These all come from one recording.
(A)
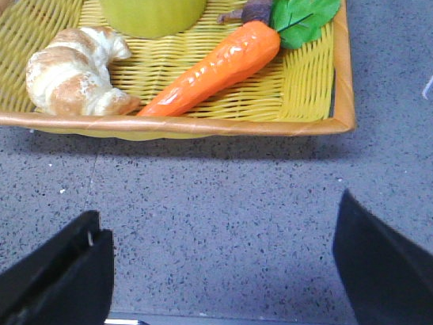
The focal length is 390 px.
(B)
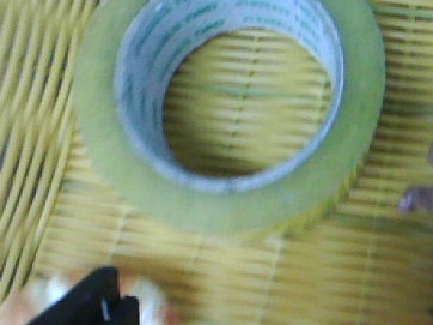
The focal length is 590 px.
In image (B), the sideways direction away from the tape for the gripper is left.
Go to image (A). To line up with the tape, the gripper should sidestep left.
